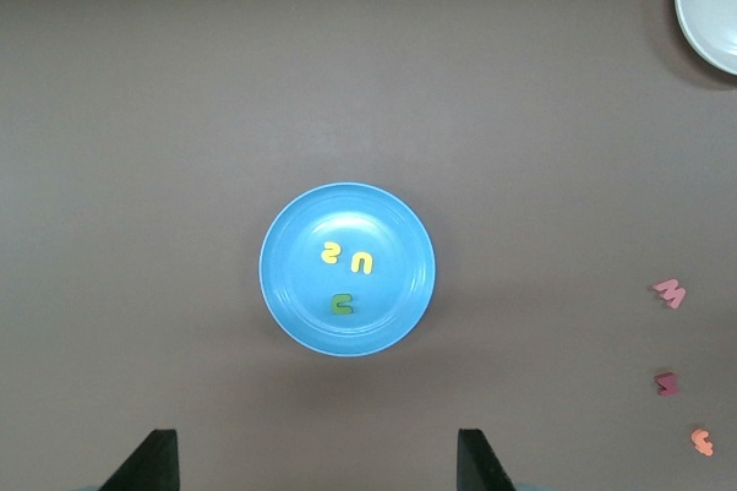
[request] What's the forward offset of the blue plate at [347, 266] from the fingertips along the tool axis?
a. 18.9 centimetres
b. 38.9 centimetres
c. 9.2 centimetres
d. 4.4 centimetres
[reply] b. 38.9 centimetres
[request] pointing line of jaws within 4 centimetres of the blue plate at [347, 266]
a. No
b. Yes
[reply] b. Yes
